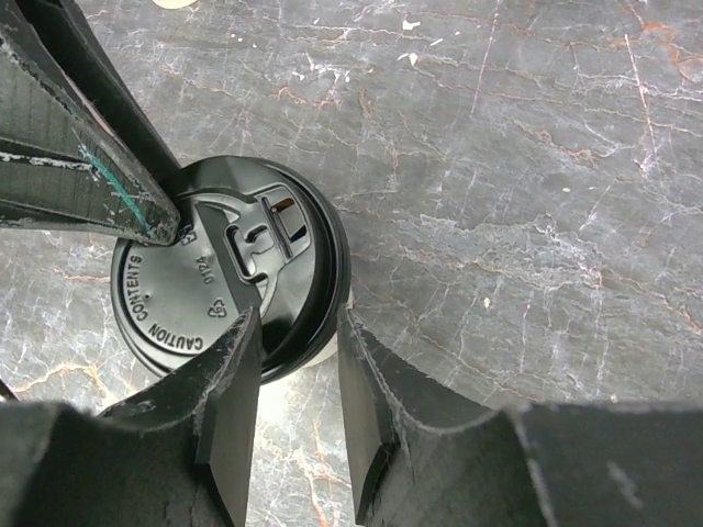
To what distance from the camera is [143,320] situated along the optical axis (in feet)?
0.537

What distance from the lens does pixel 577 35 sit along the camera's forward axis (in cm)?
28.6

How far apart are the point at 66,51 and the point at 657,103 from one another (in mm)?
284

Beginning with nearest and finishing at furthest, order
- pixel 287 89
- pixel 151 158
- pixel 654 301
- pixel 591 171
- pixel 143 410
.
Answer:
pixel 143 410, pixel 151 158, pixel 654 301, pixel 591 171, pixel 287 89

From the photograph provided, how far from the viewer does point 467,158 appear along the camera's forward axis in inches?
11.03

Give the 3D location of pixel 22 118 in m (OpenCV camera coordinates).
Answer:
(-0.096, -0.043, 0.129)

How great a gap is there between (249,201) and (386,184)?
13.6cm

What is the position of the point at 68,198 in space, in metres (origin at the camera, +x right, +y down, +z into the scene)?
(-0.092, -0.021, 0.145)

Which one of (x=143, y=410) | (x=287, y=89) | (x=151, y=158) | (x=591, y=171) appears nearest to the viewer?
(x=143, y=410)

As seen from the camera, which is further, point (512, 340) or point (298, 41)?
point (298, 41)

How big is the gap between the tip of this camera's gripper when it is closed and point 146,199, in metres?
0.064

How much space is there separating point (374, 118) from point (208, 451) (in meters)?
0.261

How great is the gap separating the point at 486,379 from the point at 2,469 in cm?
24.4

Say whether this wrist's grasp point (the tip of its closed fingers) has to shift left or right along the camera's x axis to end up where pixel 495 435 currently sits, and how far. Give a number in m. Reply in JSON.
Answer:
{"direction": "right", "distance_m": 0.028}

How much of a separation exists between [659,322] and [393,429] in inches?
8.99

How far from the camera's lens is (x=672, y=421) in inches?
1.38

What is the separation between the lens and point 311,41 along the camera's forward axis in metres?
0.320

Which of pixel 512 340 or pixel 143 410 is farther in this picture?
pixel 512 340

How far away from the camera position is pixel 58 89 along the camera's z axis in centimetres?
12.4

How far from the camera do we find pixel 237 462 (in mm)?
97

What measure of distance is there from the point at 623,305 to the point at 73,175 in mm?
251

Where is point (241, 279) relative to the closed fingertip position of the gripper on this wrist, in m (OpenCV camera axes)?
(-0.021, -0.012, 0.012)

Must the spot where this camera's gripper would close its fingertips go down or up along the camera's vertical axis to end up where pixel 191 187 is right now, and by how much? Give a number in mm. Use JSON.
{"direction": "up", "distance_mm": 45}

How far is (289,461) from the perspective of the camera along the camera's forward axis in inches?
10.11

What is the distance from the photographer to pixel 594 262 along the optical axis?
25.5 cm

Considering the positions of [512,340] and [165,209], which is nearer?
[165,209]

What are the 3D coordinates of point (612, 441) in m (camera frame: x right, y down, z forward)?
(0.017, 0.012, 0.034)
